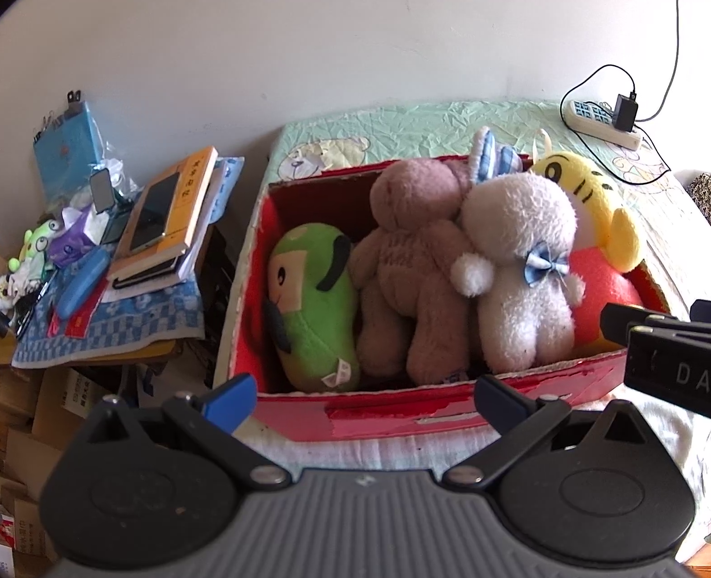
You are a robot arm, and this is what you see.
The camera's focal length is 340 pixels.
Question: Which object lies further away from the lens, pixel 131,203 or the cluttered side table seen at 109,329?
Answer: Of pixel 131,203 and the cluttered side table seen at 109,329, the more distant from the viewpoint is pixel 131,203.

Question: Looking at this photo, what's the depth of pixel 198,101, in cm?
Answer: The range from the camera to pixel 198,101 is 55.9 centimetres.

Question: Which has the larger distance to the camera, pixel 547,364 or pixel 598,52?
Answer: Between pixel 547,364 and pixel 598,52, the one lying at greater depth is pixel 598,52.

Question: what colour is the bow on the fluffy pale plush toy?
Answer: the bow is blue.

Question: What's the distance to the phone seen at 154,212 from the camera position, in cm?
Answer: From the viewpoint of this photo, the phone seen at 154,212 is 46.2 centimetres away.

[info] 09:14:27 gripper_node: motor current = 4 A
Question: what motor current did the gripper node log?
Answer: 4 A

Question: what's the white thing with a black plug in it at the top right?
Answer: it's a power strip with a black adapter plugged in.

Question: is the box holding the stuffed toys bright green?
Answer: no, the box holding the toys is red.

